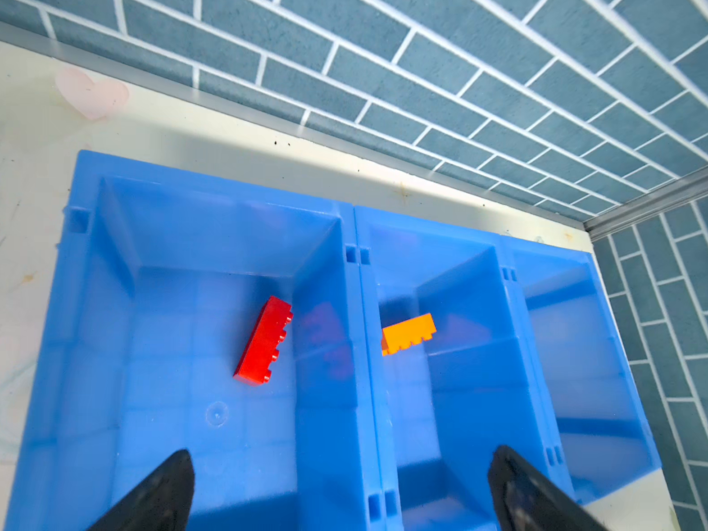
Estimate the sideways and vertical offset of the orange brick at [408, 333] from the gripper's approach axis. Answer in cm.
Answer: Shift 6.5 cm to the right and 9.0 cm down.
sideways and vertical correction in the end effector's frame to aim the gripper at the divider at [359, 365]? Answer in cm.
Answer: In the gripper frame, pointing the fingers straight at the divider at [359, 365] calls for a shift of 1.0 cm to the right and 3.4 cm down.
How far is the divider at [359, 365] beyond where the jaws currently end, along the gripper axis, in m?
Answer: Roughly 0.075 m.
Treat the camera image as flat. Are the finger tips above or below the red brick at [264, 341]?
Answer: The finger tips appear below the red brick at [264, 341] in the camera image.
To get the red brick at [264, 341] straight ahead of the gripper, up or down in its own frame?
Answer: In the gripper's own frame, pointing straight at the red brick at [264, 341] requires the gripper to move down.
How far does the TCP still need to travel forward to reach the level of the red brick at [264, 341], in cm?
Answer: 13.0 cm ahead.
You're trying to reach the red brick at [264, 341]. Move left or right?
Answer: Hmm, left.
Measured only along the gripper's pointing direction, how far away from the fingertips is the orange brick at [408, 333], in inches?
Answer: Estimated 7.1 in.
